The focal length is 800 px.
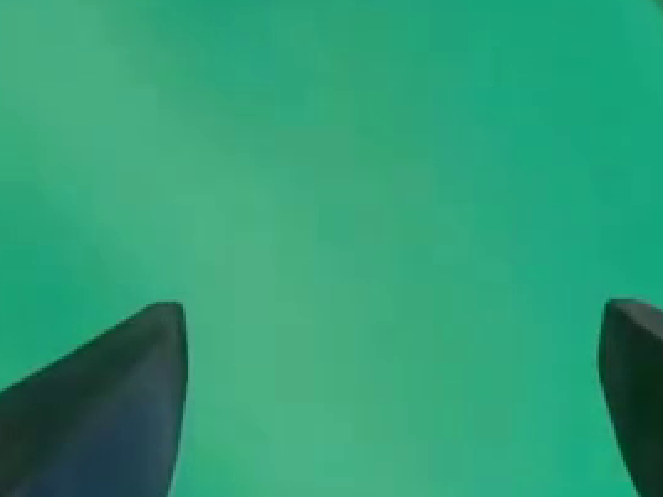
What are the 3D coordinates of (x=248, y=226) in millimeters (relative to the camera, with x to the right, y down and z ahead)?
(-37, -10, 359)

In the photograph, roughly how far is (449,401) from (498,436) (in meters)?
0.032

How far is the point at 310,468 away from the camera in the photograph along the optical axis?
36.8 centimetres

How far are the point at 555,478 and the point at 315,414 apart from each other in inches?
5.21

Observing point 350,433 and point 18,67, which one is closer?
point 18,67

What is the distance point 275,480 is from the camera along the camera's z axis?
1.190ft

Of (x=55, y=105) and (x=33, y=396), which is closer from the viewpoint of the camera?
(x=33, y=396)

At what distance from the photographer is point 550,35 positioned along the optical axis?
0.412 m

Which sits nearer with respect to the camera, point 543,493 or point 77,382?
point 77,382

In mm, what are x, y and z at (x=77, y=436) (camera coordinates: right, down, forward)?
(-23, 17, 73)

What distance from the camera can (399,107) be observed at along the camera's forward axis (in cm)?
38.4

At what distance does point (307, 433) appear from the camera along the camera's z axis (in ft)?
1.207

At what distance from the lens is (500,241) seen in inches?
15.77

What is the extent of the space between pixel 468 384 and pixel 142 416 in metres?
0.319

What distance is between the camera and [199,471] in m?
0.352

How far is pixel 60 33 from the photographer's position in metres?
0.334

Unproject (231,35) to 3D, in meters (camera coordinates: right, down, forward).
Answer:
(-0.045, -0.096, 0.358)

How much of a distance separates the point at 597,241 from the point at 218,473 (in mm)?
223

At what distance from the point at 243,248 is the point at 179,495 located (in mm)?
110

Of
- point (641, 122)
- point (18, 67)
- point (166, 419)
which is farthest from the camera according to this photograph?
point (641, 122)

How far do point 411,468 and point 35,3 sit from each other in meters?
0.268

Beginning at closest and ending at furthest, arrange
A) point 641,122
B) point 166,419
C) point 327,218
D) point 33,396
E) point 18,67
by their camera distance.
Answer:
point 33,396 → point 166,419 → point 18,67 → point 327,218 → point 641,122

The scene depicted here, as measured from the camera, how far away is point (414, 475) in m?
0.384
